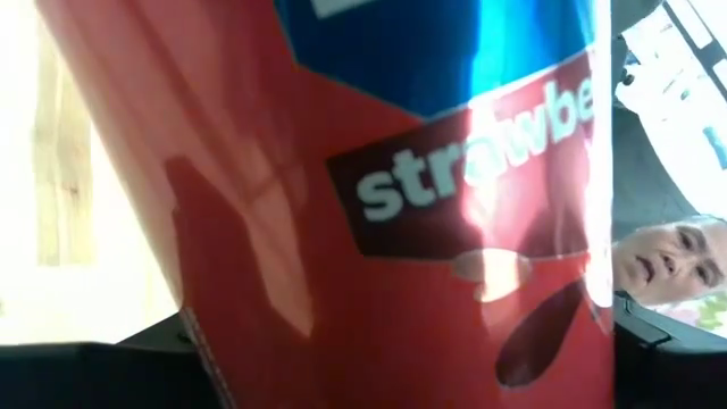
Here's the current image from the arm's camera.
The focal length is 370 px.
Camera distance of the point at <439, 359>?
0.054 metres

Tell me whether the point at <624, 311> is closer to the camera than the point at <9, 92>. Return a boolean.
true

What's the distance to the point at <307, 315> from the camera position?
0.053 metres

Determine whether the point at <43, 119> is located at a distance greater than 0.4 metres from the camera. Return a boolean.
false

what depth is the point at <47, 253> at
0.237 metres

How far would I have to move to get from the point at <307, 315> to the point at <88, 227> in a straight line?
0.292 metres

